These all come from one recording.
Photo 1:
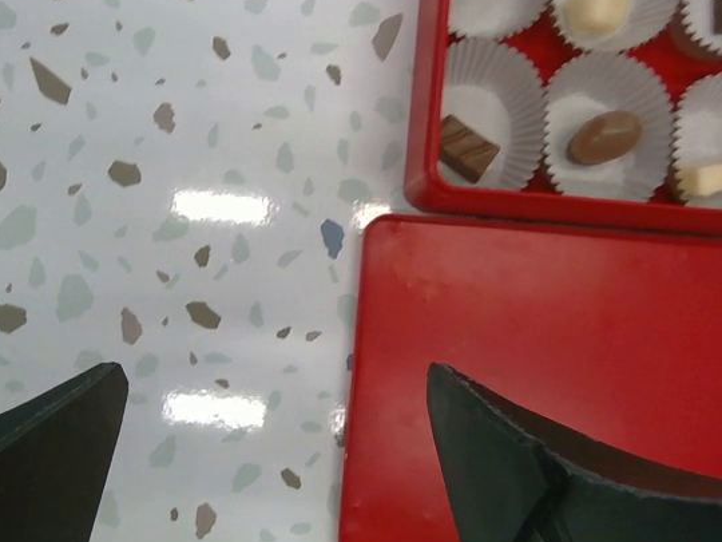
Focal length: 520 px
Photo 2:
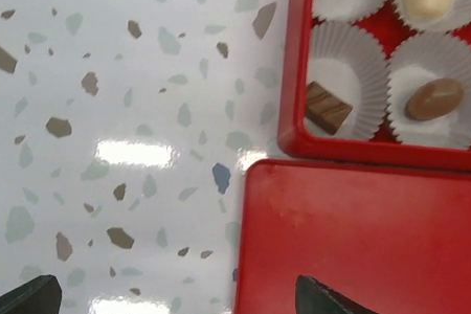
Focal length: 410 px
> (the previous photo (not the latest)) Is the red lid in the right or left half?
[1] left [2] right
2
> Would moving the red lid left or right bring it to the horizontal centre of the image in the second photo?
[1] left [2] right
1
